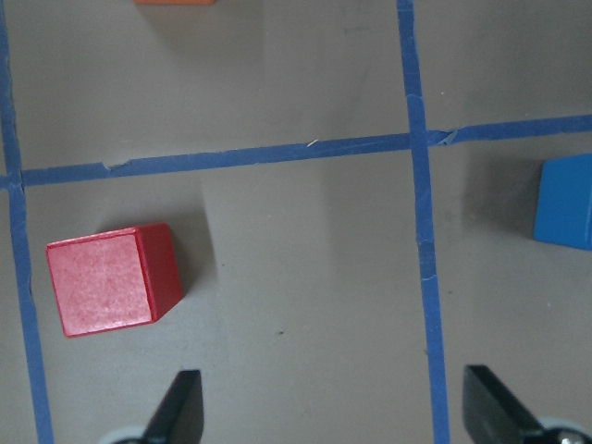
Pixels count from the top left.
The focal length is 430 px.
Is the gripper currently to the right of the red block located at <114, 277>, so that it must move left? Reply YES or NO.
YES
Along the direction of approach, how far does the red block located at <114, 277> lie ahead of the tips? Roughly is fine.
Something like 2 inches.
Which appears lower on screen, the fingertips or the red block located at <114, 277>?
The fingertips are lower in the photo.
